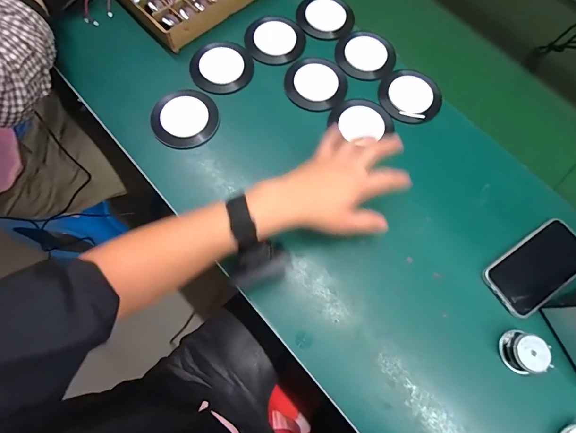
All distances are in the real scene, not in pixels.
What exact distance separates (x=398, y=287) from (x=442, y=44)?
512mm

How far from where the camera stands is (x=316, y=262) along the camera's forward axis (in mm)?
425

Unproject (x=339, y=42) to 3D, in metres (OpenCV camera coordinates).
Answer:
(0.087, -0.295, 0.542)

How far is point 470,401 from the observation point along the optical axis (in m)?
0.386

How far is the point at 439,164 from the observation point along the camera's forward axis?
0.477 meters

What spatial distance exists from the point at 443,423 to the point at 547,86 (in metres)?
0.585

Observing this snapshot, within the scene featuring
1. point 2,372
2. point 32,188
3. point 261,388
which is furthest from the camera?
point 32,188

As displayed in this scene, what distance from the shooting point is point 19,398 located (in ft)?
0.635

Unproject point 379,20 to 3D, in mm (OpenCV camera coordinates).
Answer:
(186, -397, 647)

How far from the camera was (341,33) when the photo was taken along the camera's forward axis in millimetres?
564

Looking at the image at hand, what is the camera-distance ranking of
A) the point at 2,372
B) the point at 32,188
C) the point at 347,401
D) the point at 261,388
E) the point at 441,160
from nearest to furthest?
the point at 2,372 → the point at 347,401 → the point at 441,160 → the point at 261,388 → the point at 32,188

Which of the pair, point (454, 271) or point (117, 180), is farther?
point (117, 180)

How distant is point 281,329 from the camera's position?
0.400m

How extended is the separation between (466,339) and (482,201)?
0.196 m

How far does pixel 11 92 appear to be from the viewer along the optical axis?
397 mm

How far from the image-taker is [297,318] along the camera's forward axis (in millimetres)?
406

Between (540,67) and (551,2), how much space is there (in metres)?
0.268

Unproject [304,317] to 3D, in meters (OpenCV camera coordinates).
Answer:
(0.021, 0.129, 0.407)

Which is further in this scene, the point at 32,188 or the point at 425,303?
the point at 32,188

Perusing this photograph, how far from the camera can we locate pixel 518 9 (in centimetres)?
74.9

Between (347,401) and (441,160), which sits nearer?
(347,401)

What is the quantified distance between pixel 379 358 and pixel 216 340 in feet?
0.888

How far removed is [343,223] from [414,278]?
0.142 meters
